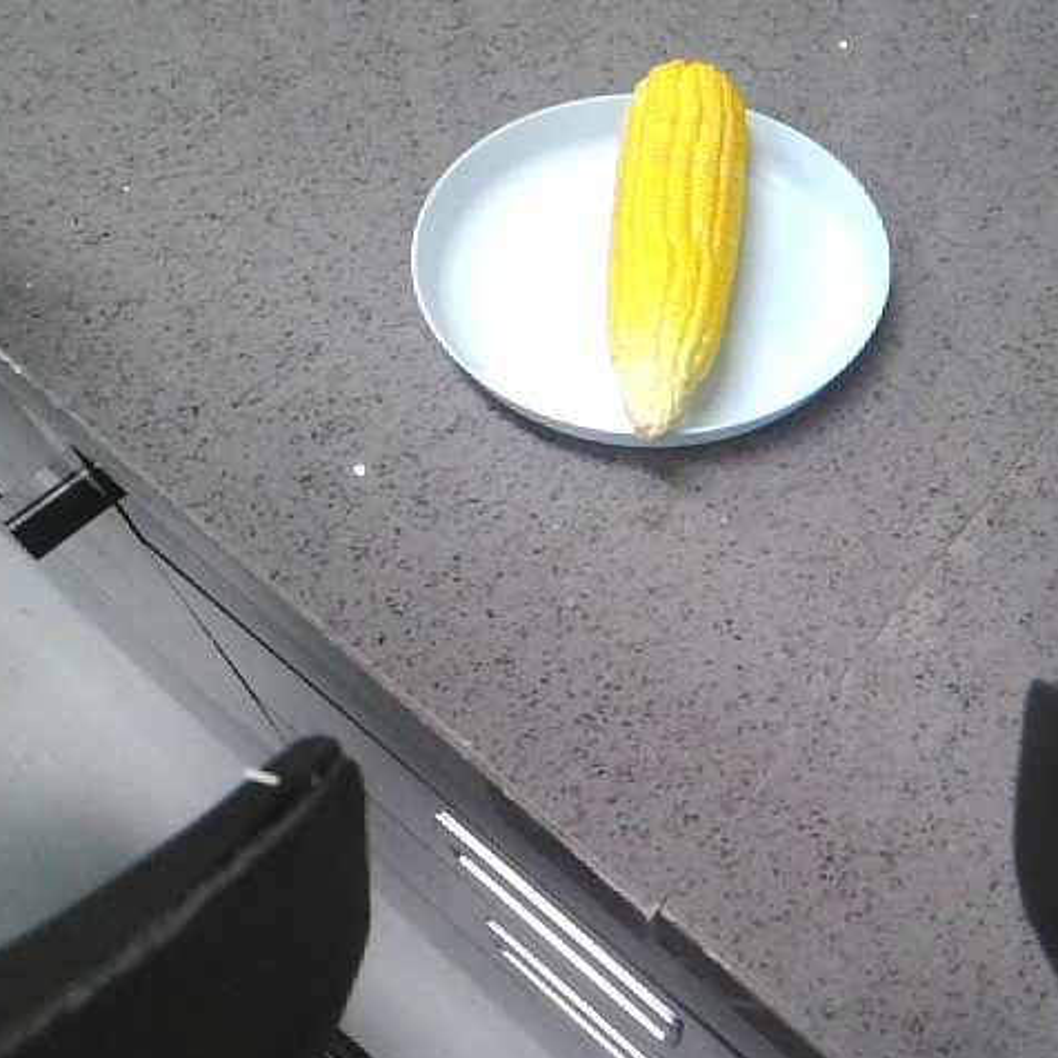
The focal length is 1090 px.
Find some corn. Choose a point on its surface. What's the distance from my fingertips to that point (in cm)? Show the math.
Where the fingertips would meet: at (705, 807), depth ~ 11.7 cm
Corn: at (679, 232), depth ~ 38.7 cm
Forward = object depth - fingertip depth = 38.7 - 11.7 = 27.0 cm
Right of the fingertips ~ -0.2 cm
Down from the fingertips ~ -12.9 cm
Straight-line distance = sqrt(forward**2 + right**2 + down**2) = sqrt(27.0**2 + (-0.2)**2 + (-12.9)**2) = 29.9 cm
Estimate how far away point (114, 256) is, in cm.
43.5
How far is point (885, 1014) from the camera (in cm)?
29.5
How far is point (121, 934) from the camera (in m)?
0.08
